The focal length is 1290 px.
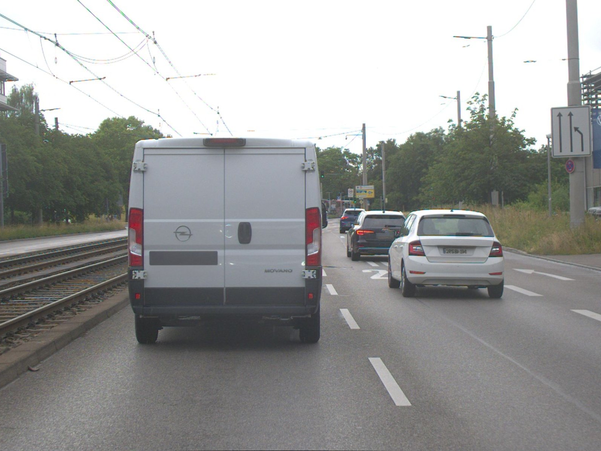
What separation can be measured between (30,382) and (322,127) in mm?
3782

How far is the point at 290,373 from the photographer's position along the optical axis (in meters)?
11.9

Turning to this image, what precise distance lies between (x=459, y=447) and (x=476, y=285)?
12.2m

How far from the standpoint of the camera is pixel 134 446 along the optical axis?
8160 mm

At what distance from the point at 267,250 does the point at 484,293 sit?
26.9 ft

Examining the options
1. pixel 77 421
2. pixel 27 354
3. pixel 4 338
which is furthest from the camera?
pixel 4 338

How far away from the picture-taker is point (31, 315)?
1847 cm

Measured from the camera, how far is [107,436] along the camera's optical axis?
8404 millimetres

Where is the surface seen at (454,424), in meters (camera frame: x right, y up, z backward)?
(1.07, -1.37, -8.97)

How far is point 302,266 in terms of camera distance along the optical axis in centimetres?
1262

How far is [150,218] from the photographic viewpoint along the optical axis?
41.2 ft

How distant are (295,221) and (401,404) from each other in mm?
3234

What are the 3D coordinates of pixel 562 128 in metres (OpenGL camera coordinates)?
(8.41, 3.08, -41.43)

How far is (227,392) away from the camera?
10531 mm

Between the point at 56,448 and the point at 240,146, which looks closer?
the point at 56,448

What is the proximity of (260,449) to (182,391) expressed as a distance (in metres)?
2.68

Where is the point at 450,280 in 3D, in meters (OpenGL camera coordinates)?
(2.33, -0.85, -20.08)

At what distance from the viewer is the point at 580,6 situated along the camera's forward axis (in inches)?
1626

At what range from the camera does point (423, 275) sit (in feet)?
65.5

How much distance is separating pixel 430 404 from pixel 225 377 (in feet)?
7.72

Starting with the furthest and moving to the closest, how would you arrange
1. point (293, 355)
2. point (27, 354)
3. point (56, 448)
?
1. point (293, 355)
2. point (27, 354)
3. point (56, 448)

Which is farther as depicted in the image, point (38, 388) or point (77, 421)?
point (38, 388)

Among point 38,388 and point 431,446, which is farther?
point 38,388
